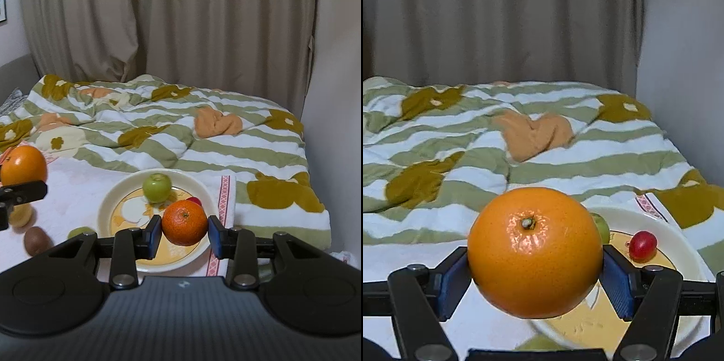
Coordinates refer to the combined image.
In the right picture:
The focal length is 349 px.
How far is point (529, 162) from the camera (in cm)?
89.3
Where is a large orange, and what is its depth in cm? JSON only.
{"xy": [535, 253], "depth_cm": 12.3}
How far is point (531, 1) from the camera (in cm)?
126.4
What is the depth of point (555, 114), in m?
1.024
